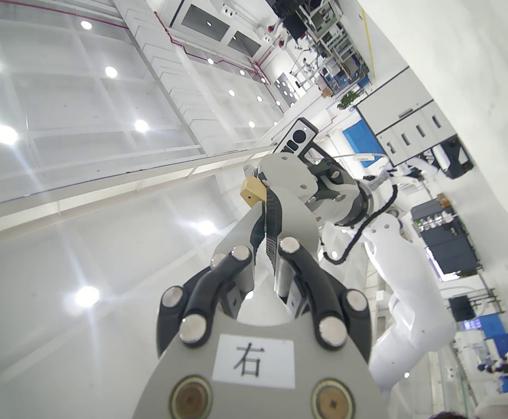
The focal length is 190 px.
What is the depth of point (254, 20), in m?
5.084
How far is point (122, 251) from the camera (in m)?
2.533
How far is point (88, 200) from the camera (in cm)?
224.0
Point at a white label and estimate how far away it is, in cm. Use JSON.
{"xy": [244, 360], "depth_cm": 5.5}
